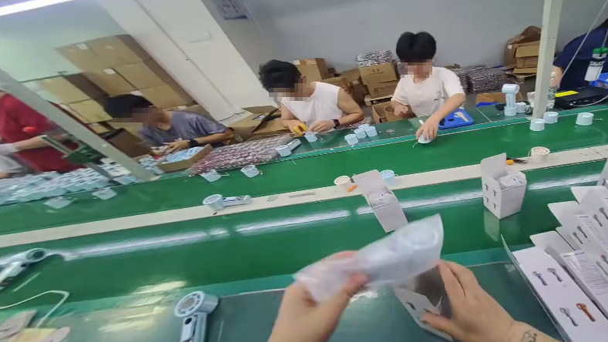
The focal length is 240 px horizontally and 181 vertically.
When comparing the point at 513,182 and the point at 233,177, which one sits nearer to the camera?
the point at 513,182

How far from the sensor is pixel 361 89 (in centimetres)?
343.8

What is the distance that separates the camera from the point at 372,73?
10.454 feet

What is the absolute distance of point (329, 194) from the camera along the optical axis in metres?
0.979

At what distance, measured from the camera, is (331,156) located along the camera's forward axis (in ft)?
4.366

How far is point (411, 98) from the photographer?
1.342 metres

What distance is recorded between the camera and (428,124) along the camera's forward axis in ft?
3.013

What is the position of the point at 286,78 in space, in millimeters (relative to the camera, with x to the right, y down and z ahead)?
(-91, -610, 1270)

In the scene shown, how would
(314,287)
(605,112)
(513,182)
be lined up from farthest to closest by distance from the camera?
(605,112)
(513,182)
(314,287)

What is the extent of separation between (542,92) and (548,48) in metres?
0.247

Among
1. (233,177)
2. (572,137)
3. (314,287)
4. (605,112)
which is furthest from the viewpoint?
(233,177)

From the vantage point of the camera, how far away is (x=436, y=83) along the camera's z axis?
3.720 ft

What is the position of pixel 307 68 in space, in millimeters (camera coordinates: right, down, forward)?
(10, -1982, 3606)

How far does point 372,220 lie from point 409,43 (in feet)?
3.495

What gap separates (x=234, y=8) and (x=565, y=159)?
440.2 centimetres

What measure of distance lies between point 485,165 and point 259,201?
0.892m

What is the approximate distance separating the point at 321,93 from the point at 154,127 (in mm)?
1511

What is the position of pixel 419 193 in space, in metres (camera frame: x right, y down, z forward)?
(0.374, 0.113, 0.778)

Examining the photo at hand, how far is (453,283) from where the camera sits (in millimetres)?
341

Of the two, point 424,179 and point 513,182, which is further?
point 424,179

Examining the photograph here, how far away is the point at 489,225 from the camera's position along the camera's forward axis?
0.629m

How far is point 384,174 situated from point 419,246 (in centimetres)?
57.2
